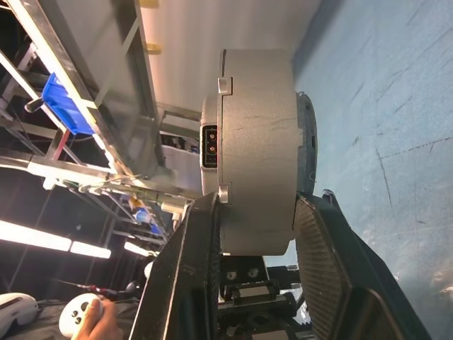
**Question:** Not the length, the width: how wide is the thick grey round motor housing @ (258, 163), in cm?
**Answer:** around 4.2 cm

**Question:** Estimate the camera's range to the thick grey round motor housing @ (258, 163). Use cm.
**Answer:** around 9.1 cm

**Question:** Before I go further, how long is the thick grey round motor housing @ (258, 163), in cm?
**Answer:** around 7.9 cm

